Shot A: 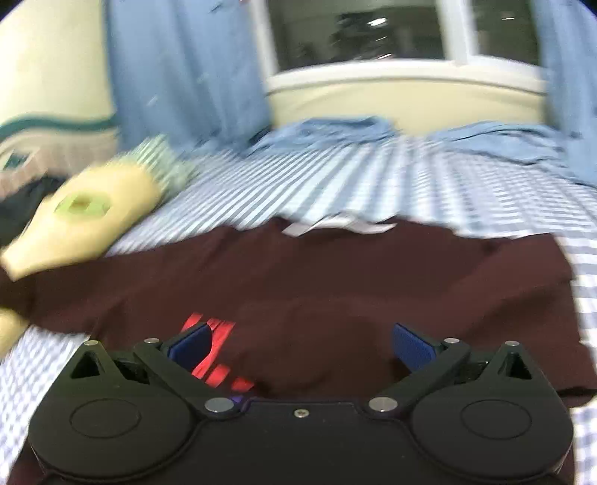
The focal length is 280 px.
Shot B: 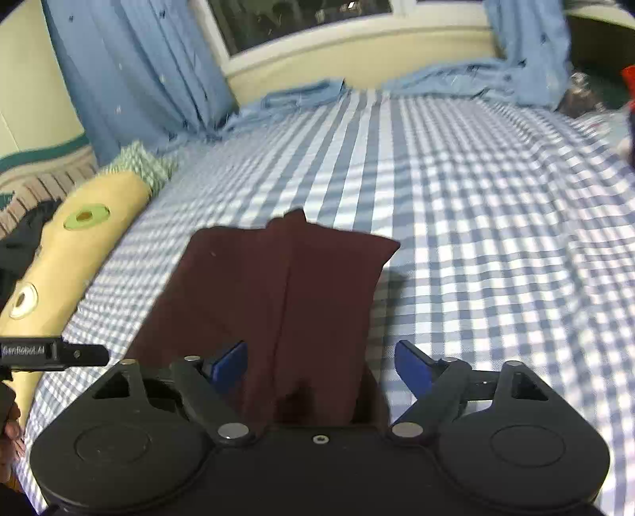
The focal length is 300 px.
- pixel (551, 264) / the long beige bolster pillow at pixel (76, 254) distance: 94.2 cm
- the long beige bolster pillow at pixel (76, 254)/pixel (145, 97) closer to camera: the long beige bolster pillow at pixel (76, 254)
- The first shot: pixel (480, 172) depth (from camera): 57.5 cm
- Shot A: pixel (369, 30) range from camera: 84.1 cm
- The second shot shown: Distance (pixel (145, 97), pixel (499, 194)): 145.3 cm
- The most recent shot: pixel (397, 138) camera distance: 61.2 cm
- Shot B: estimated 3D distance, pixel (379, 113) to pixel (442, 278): 65.2 cm
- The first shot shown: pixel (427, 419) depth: 4.8 cm
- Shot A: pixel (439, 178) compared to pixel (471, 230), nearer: pixel (471, 230)
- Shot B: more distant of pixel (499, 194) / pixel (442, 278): pixel (499, 194)
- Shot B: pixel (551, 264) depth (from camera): 28.6 cm
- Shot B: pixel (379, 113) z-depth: 77.0 cm
